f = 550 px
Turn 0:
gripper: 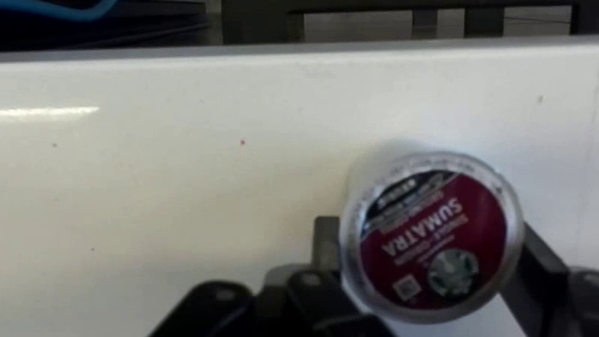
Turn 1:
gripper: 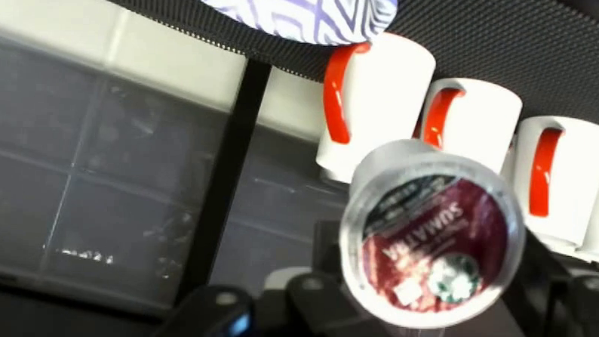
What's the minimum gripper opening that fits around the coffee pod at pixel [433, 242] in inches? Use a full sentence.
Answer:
The width across the coffee pod at pixel [433, 242] works out to 1.9 inches.
